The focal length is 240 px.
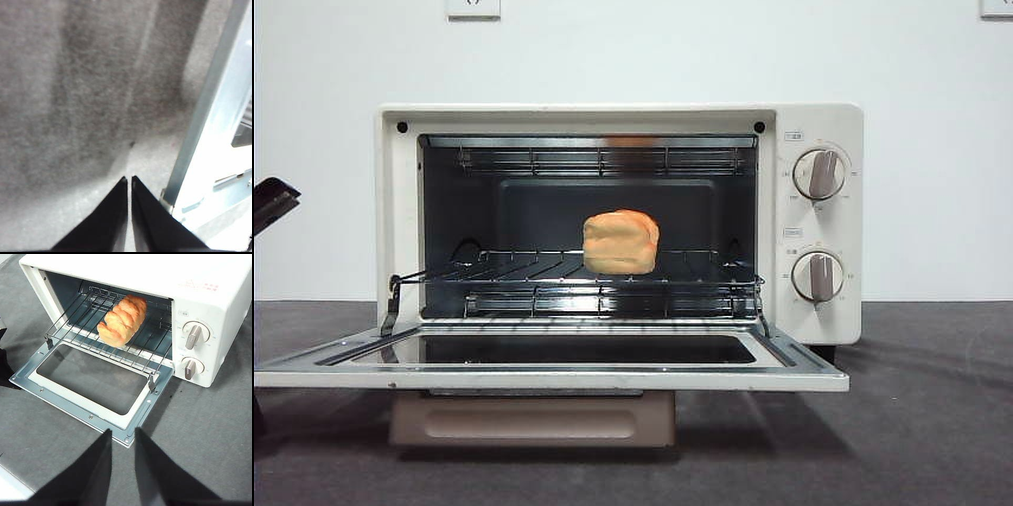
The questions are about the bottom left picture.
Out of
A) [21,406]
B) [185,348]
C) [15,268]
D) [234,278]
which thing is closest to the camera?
[234,278]

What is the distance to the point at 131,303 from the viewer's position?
1.373 feet

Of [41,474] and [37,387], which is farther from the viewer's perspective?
[37,387]

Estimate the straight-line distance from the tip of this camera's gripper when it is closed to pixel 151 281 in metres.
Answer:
0.25

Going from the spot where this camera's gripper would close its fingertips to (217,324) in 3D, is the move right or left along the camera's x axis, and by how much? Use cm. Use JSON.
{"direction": "right", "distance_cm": 11.2}

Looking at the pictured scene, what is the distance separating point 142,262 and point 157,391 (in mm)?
201

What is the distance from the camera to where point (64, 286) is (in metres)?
0.49

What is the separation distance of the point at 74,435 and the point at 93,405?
0.230 ft

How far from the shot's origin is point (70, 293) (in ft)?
1.67

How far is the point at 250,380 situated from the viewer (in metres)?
0.43

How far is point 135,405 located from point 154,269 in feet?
0.69

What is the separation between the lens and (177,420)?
418mm

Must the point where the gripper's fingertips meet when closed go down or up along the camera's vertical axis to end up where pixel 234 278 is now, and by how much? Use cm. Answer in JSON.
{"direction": "up", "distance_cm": 15.2}

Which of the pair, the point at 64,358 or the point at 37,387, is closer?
the point at 37,387

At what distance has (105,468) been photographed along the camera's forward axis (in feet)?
0.31

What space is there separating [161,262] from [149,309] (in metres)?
0.19

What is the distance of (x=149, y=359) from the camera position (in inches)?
17.30

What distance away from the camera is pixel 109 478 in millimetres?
110

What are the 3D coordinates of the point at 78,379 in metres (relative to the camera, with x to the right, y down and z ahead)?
(-0.102, -0.002, 0.505)

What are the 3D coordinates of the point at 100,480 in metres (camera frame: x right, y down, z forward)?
(-0.009, 0.037, 0.088)

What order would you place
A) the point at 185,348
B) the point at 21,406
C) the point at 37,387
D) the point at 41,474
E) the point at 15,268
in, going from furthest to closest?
the point at 15,268
the point at 21,406
the point at 37,387
the point at 41,474
the point at 185,348

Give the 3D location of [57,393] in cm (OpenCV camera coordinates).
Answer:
(-12.9, 2.6, 44.2)

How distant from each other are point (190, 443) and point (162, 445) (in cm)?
4.5

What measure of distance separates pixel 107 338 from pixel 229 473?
0.28m

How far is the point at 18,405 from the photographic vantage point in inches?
19.37

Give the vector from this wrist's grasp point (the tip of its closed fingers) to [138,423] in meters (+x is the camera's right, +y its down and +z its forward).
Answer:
(0.021, 0.041, 0.261)

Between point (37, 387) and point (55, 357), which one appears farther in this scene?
point (55, 357)
